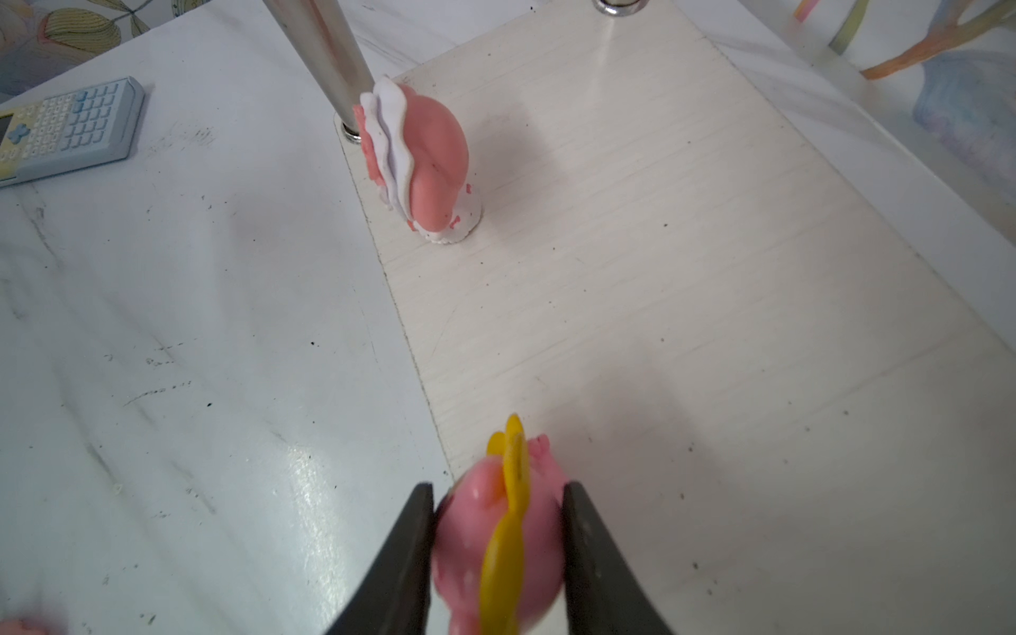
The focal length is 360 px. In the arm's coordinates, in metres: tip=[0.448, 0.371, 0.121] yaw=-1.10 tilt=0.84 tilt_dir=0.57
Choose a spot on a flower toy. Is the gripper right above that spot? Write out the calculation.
Flower toy: at (478, 528)
Where the gripper would land: (498, 506)
Error right in the picture ≈ -0.002 m
Error up in the picture ≈ -0.002 m
Picture right, in the arm's axes = (cos(yaw), sin(yaw)) = (cos(-1.10), sin(-1.10)) = (0.454, -0.891)
Picture up, in the arm's axes = (-sin(yaw), cos(yaw)) = (0.891, 0.454)
Move = error right × picture right + error up × picture up = -0.002 × (0.454, -0.891) + (-0.002) × (0.891, 0.454) = (-0.003, 0.001) m
New position = tip + move = (0.448, 0.371) + (-0.003, 0.001) = (0.445, 0.372) m
Distance to move = √((-0.003)² + 0.001²) = 0.003 m
Lined up (within 0.02 m)? 0.003 < 0.02, so yes
